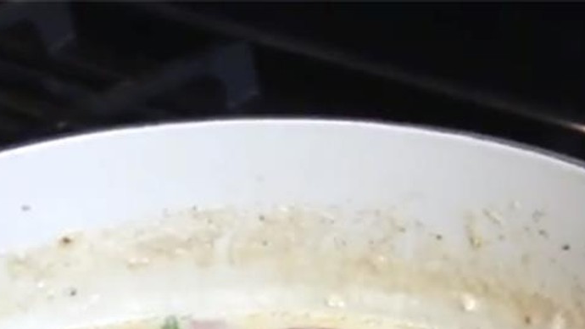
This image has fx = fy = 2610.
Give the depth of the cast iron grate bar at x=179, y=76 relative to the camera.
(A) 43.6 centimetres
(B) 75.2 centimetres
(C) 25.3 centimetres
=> B
